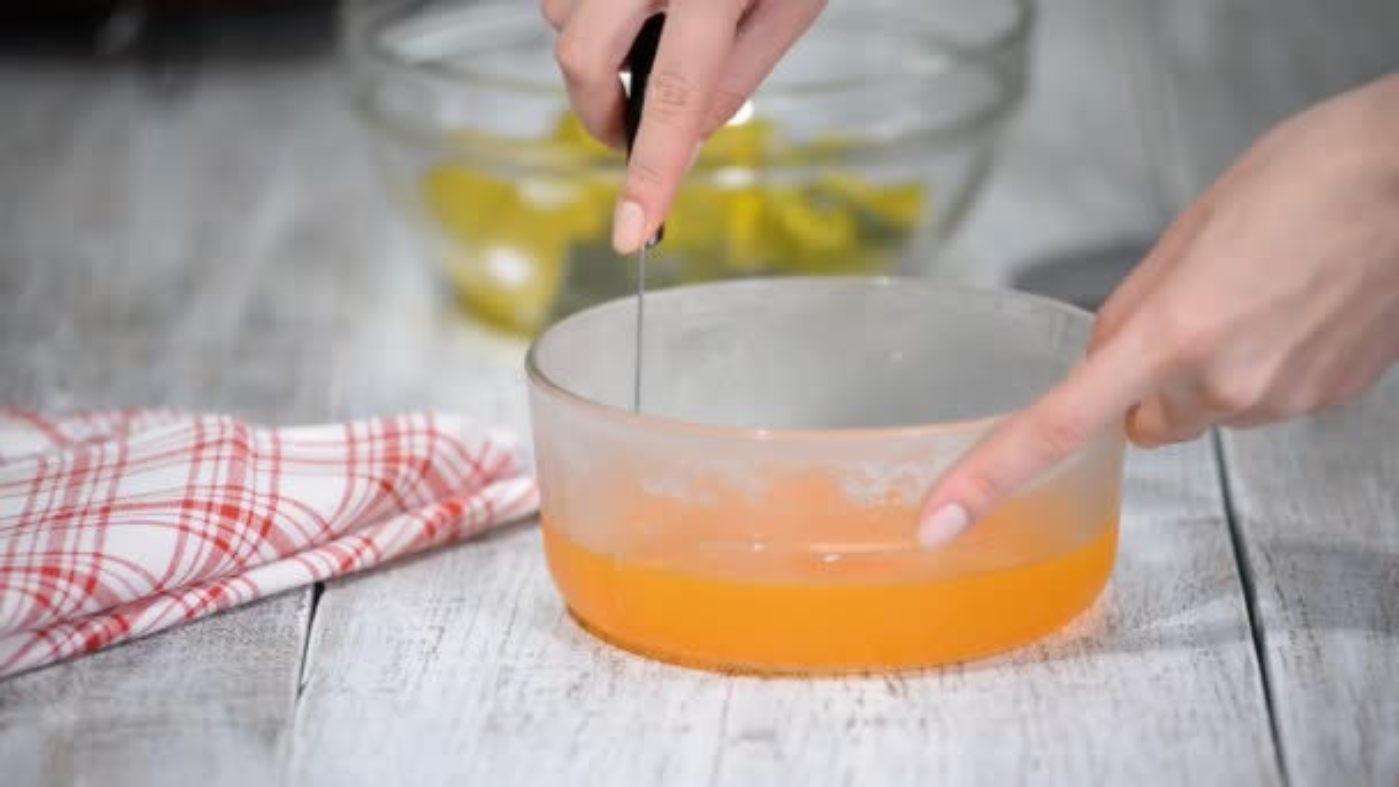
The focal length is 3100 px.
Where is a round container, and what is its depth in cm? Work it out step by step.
Position in the image: (808, 472)
Edges: (537, 463), (1117, 486)
Span in the image = √((1117 - 537)² + (486 - 463)²) = 580 px
Physical span ≈ 17.0 cm
Distance = focal length · physical span / span in the image = 3100 · 17.0 / 580 = 90.9 cm
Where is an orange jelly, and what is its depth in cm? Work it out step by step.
Position in the image: (824, 578)
Edges: (553, 574), (1105, 578)
Span in the image = √((1105 - 553)² + (578 - 574)²) = 552 px
Physical span ≈ 16.0 cm
Distance = focal length · physical span / span in the image = 3100 · 16.0 / 552 = 89.9 cm
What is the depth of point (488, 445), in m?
1.040
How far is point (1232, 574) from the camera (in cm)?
98.7
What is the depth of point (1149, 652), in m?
0.929
